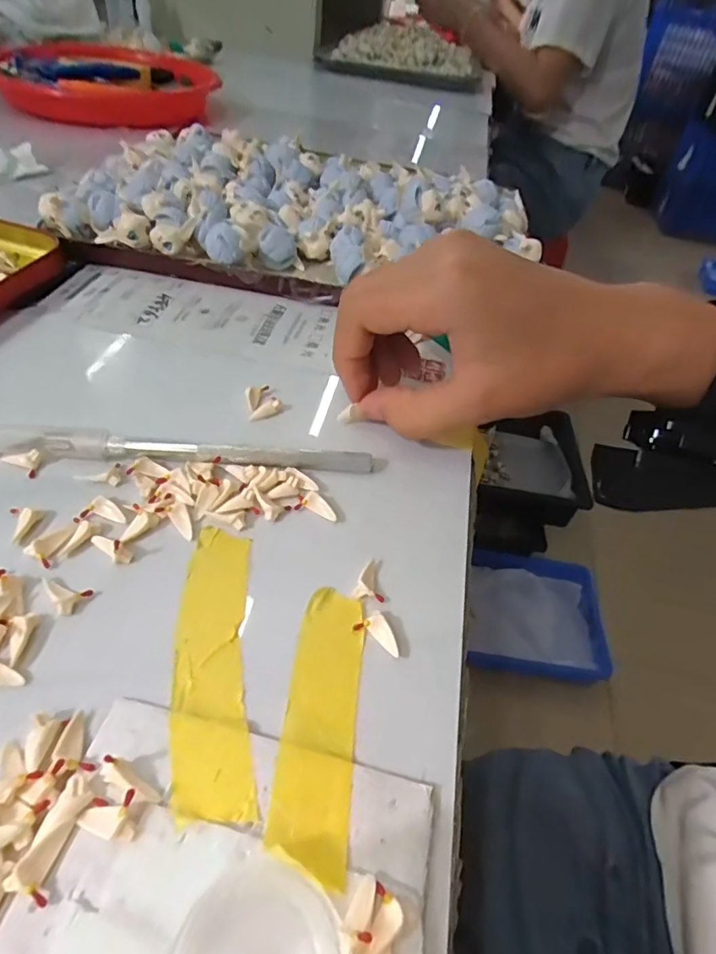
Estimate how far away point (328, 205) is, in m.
0.358
